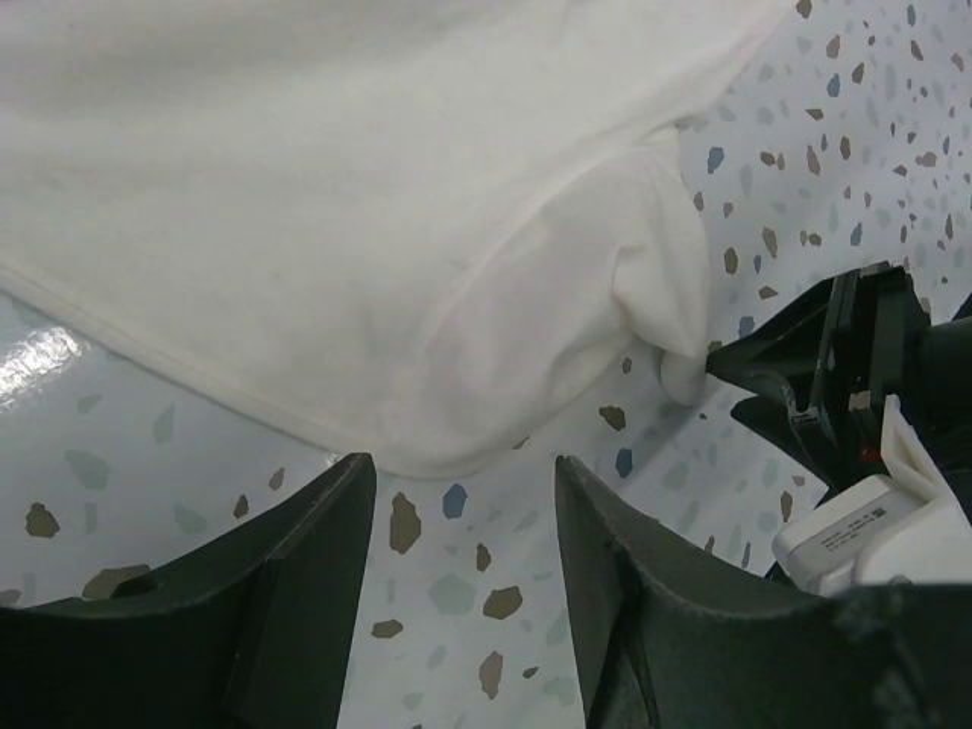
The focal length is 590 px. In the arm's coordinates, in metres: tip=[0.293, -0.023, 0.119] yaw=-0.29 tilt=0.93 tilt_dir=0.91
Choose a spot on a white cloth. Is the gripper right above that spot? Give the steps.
White cloth: pixel (383, 224)
Where the gripper would land: (355, 427)
Gap right in the picture ~ 0.012 m
Gap up in the picture ~ 0.087 m
Picture right, in the arm's axes = (cos(yaw), sin(yaw)) = (cos(-0.29), sin(-0.29)) = (0.958, -0.286)
Picture up, in the arm's axes = (-sin(yaw), cos(yaw)) = (0.286, 0.958)
Move = gap right * picture right + gap up * picture up = 0.012 * (0.958, -0.286) + 0.087 * (0.286, 0.958) = (0.036, 0.080) m
Goal = tip + move = (0.293, -0.023) + (0.036, 0.080) = (0.329, 0.057) m
Length of the move = sqrt(0.036**2 + 0.080**2) = 0.088 m
Lined up (within 0.02 m)? 0.088 >= 0.02, so no
